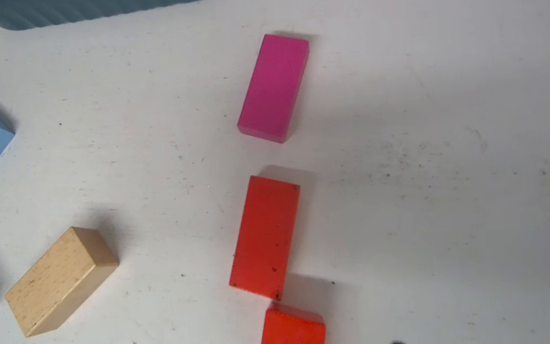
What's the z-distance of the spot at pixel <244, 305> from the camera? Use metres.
0.221
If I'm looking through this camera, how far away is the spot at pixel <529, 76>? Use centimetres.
24.0
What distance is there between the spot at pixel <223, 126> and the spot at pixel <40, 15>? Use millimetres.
163
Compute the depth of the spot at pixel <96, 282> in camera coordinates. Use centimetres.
21.8
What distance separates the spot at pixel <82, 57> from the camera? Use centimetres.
26.1
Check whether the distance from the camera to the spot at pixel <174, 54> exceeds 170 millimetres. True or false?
true
